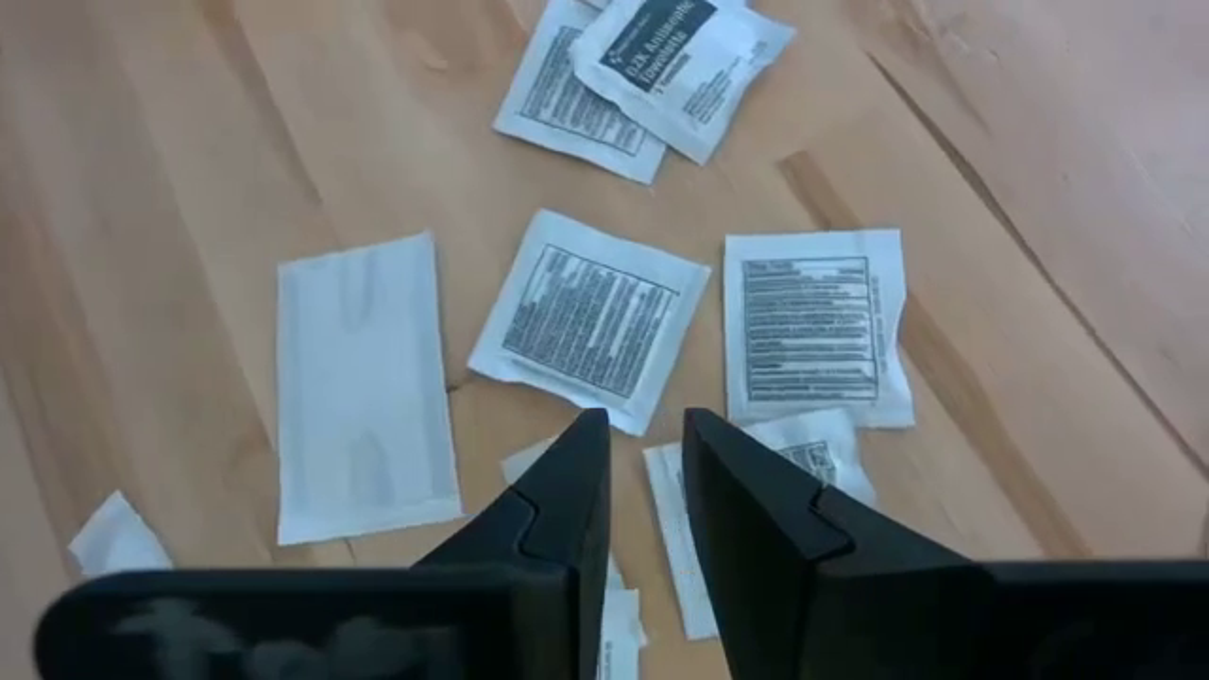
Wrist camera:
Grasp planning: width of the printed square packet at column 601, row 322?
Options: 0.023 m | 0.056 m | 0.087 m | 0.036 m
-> 0.056 m
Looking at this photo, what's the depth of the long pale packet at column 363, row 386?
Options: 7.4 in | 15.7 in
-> 7.4 in
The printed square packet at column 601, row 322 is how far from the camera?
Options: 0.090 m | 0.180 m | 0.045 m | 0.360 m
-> 0.180 m
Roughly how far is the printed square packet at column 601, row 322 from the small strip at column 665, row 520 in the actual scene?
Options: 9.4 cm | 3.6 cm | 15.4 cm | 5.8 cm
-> 5.8 cm
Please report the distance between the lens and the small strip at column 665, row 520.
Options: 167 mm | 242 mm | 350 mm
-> 167 mm
